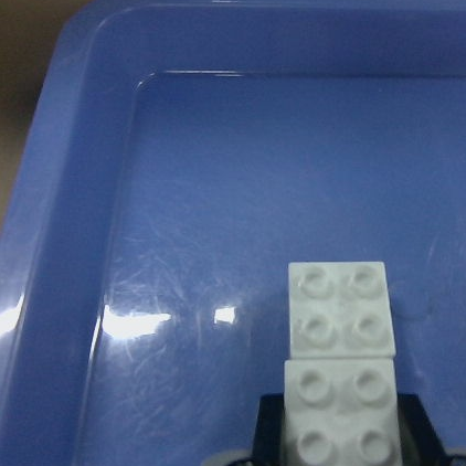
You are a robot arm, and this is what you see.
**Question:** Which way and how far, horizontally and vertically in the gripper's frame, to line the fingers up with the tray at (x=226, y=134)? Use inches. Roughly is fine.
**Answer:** left: 2, then up: 4

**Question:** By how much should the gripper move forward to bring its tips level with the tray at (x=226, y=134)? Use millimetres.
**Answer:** 69

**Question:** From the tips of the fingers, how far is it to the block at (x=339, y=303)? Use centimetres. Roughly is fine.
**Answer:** 4

